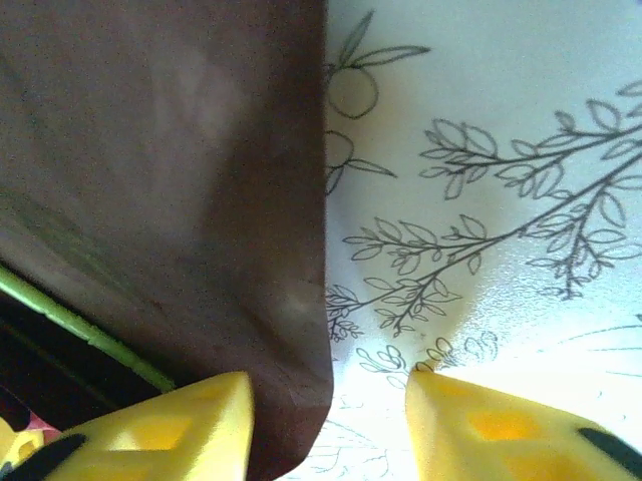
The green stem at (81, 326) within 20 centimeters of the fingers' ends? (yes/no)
yes

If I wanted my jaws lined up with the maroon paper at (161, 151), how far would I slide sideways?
left by 29 millimeters

